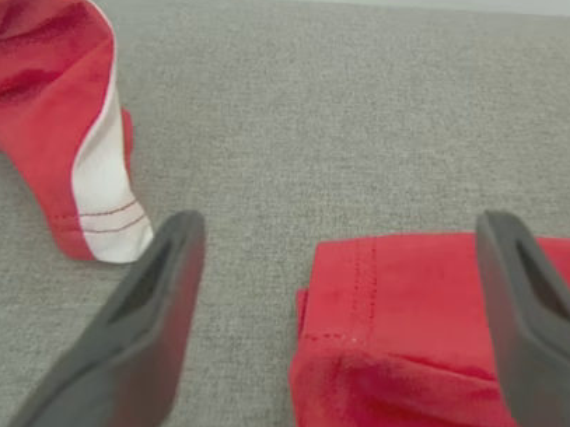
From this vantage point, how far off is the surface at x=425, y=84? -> 294 mm
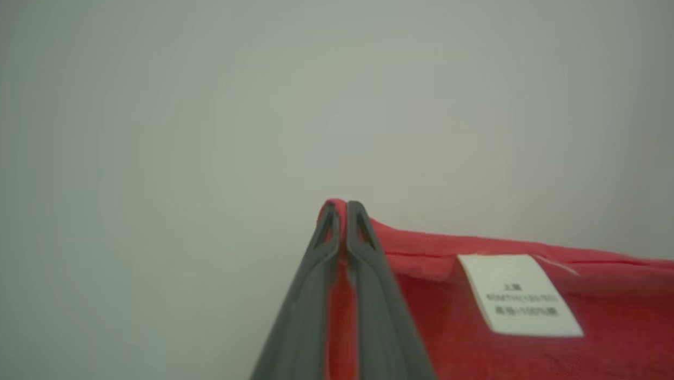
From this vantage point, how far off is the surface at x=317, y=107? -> 263 mm
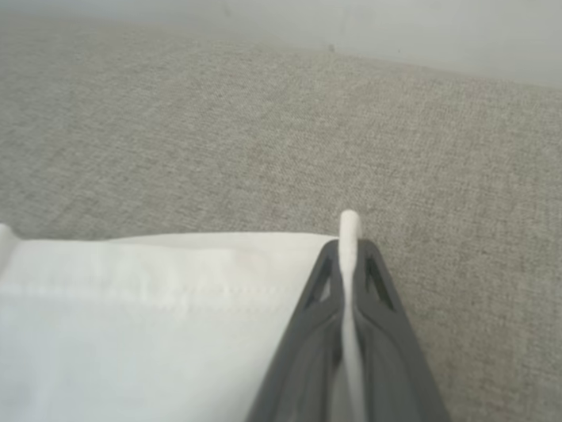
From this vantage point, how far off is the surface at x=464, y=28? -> 229 mm
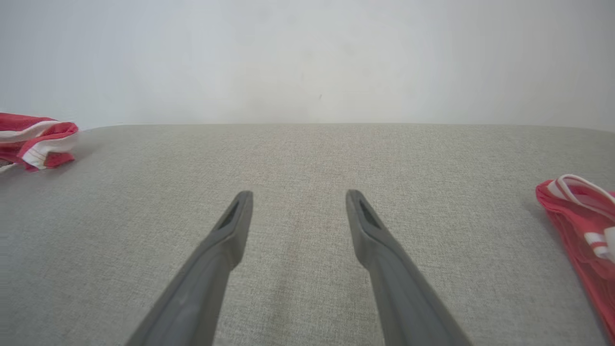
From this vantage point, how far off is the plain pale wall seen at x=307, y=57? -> 437 mm
